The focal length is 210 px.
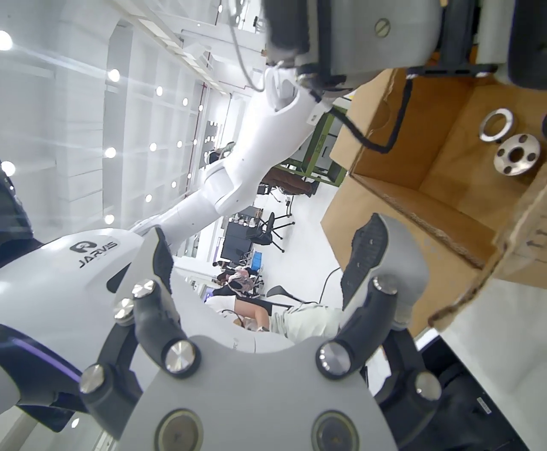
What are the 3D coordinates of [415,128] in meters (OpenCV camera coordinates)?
(0.270, -0.162, 0.346)

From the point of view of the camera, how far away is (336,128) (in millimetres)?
1960

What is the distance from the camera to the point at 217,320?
0.403 m

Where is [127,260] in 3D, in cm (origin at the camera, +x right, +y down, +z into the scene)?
(-23.3, 7.1, 34.6)

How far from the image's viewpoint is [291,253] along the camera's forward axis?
3.170 m

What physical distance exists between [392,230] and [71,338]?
0.367 m

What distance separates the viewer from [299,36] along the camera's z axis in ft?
0.258

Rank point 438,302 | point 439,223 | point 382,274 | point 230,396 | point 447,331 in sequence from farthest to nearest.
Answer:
point 447,331, point 439,223, point 438,302, point 382,274, point 230,396

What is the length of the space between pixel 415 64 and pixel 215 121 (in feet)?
23.524

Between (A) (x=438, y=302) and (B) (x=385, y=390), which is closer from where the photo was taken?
(B) (x=385, y=390)

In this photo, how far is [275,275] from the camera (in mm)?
3578

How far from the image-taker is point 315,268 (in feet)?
7.355

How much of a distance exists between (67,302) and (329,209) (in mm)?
449

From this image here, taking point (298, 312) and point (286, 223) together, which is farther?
point (286, 223)

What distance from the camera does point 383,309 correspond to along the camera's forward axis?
0.066 meters

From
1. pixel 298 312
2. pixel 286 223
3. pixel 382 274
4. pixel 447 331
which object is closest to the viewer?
pixel 382 274

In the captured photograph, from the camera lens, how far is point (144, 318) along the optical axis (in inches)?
2.59

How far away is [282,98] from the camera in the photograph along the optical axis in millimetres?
245

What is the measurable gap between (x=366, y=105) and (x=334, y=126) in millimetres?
1774

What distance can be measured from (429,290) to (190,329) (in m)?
0.346

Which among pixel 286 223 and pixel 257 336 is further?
pixel 286 223

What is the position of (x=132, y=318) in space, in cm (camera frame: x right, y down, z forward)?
(-4.8, 3.7, 7.3)

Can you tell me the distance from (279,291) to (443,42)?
1.237 meters
